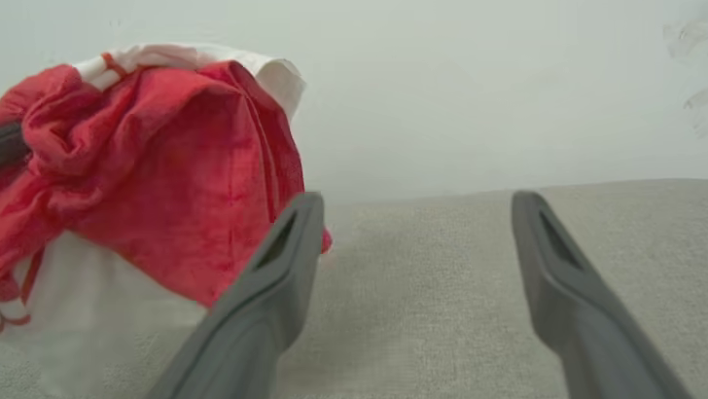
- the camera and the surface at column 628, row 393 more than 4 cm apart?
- yes
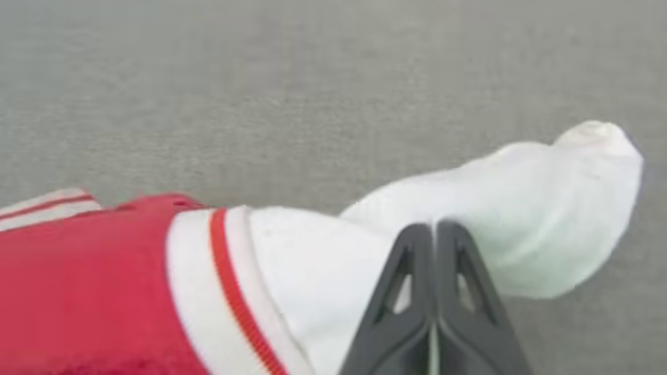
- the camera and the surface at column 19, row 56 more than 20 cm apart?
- yes
